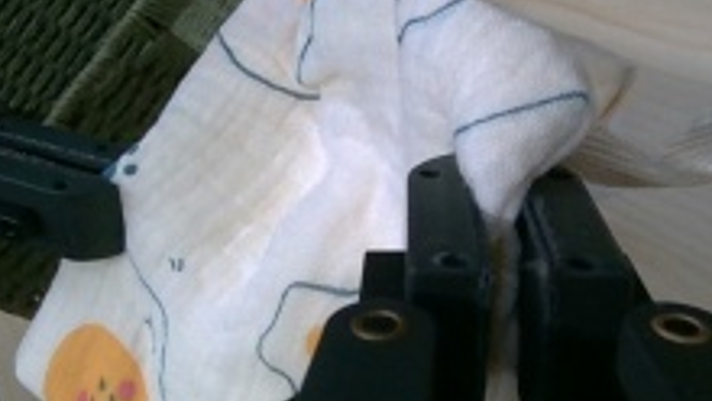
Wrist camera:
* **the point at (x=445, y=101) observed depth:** 12.4 centimetres
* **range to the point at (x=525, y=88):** 10.0 centimetres
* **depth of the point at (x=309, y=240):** 16.5 centimetres
